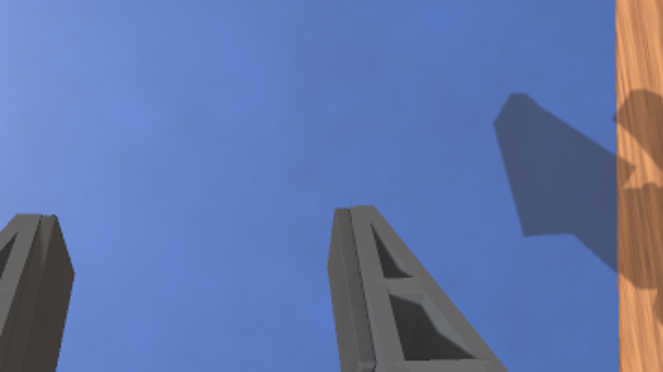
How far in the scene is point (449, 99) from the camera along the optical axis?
0.298m

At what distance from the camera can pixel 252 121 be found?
0.277 m

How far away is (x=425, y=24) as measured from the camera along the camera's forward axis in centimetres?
28.9

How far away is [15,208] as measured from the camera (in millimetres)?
259

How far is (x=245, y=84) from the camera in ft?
0.898

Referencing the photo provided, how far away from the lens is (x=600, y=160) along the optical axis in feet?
1.060

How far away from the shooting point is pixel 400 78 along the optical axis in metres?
0.291

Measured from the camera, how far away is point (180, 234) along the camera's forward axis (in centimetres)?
27.9

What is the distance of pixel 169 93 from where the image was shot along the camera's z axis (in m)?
0.266
